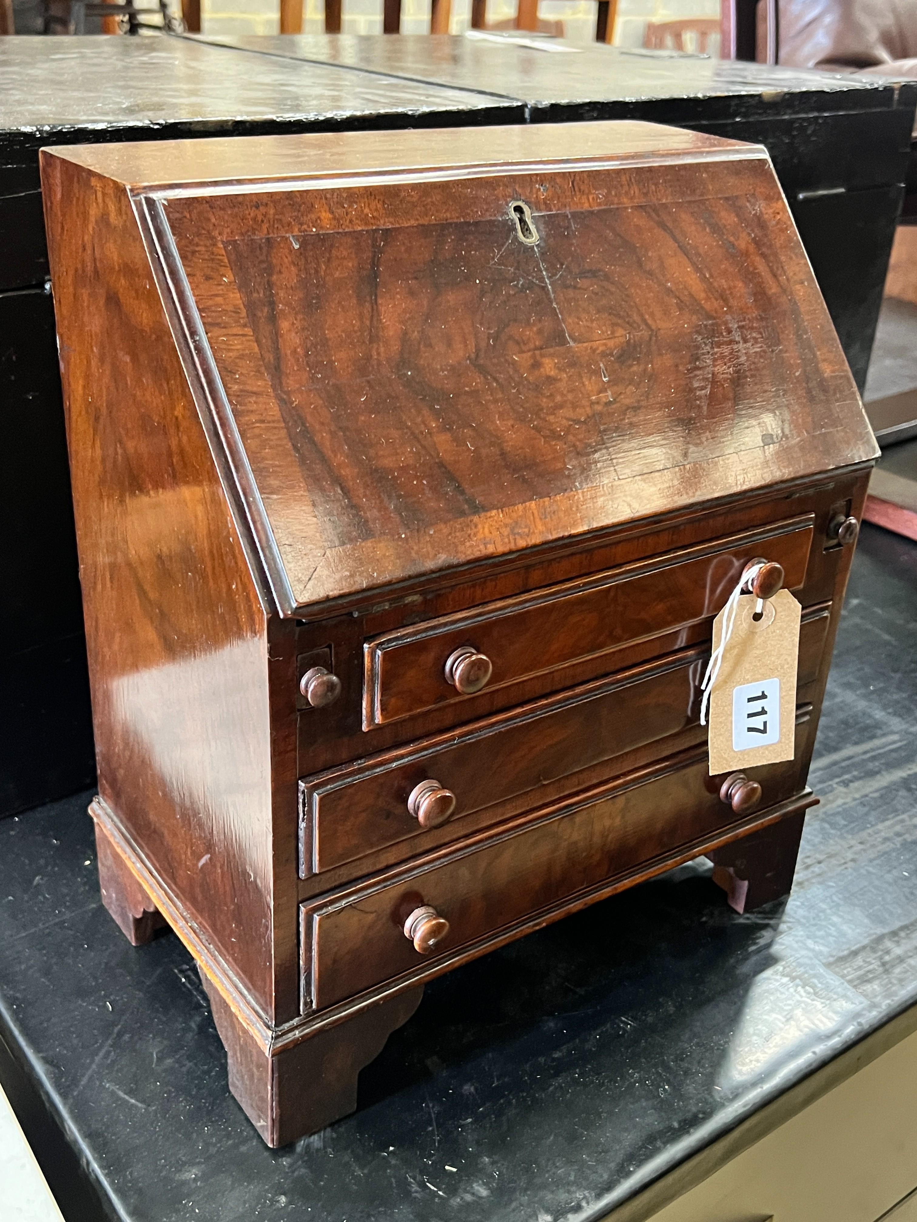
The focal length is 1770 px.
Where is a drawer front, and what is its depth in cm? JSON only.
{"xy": [512, 755], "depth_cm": 83.8}
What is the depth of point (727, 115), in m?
1.198
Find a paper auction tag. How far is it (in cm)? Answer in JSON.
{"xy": [756, 686], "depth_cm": 90.3}
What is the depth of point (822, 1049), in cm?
93.0
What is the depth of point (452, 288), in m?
0.792
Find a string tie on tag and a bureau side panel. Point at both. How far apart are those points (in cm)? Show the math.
String tie on tag: pixel (725, 637), depth ≈ 87.6 cm
Bureau side panel: pixel (159, 588), depth ≈ 82.8 cm
Gap in the image plane ≈ 27.2 cm
Depth gap = 87.6 - 82.8 = 4.8 cm
Straight-line distance = √(gap in the image plane² + depth gap²) = √(27.2² + 4.8²) = 27.6 cm
